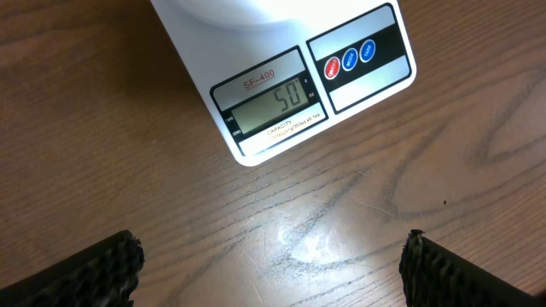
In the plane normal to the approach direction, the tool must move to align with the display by 0.7 centimeters to the right and 2.2 centimeters up.
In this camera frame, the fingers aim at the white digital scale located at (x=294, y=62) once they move up.
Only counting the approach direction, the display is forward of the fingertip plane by 11.8 centimeters.
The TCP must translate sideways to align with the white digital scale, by 1.3 centimeters to the right.
